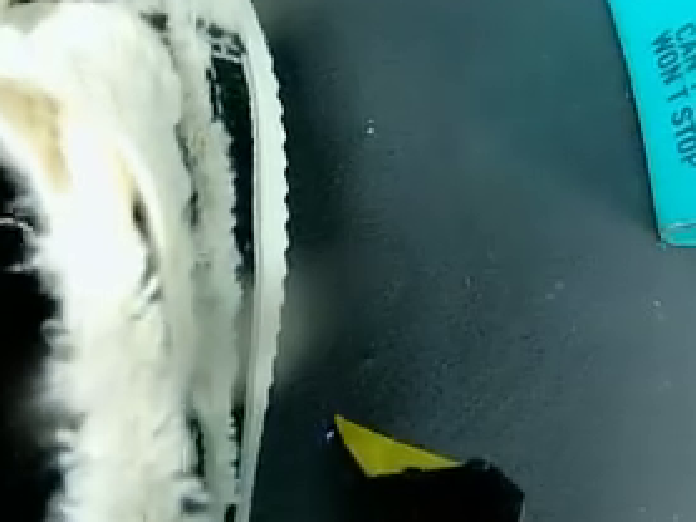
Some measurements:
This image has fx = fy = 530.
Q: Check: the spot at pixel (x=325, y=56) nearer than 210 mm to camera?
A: Yes.
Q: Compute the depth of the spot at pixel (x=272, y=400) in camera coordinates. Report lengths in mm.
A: Roughly 127 mm.
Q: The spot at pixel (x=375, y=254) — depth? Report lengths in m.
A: Roughly 0.139 m.
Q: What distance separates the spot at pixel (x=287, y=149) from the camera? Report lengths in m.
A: Roughly 0.135 m.
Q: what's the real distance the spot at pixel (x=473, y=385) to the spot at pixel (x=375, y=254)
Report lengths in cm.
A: Roughly 4.7 cm.
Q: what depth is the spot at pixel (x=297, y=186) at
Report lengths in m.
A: Roughly 0.135 m.
